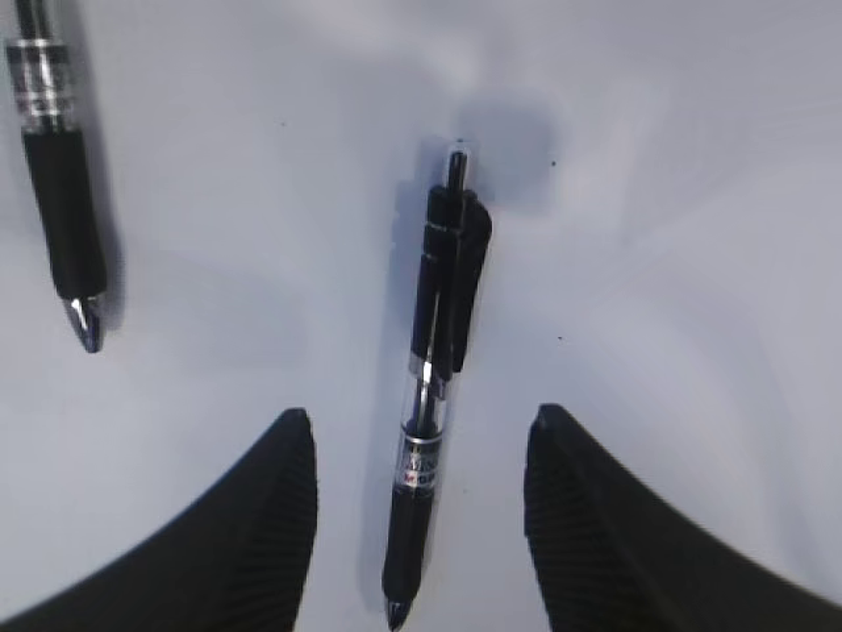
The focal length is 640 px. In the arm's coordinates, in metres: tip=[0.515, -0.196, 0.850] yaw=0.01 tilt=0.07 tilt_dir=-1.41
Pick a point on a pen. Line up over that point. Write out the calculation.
Pen: at (457, 231)
Where the gripper would land: (412, 310)
Offset right in the image ≈ 0.010 m
Offset up in the image ≈ 0.021 m
Image right, in the arm's axes = (cos(yaw), sin(yaw)) = (cos(0.01), sin(0.01)) = (1.000, 0.010)
Image up, in the arm's axes = (-sin(yaw), cos(yaw)) = (-0.010, 1.000)
Move = offset right * image right + offset up * image up = 0.010 * (1.000, 0.010) + 0.021 * (-0.010, 1.000) = (0.010, 0.021) m
Goal = tip + move = (0.515, -0.196) + (0.010, 0.021) = (0.525, -0.175) m
Distance to move = sqrt(0.010^2 + 0.021^2) = 0.023 m
Lined up before the move (within 0.02 m)? 0.023 >= 0.02, so no
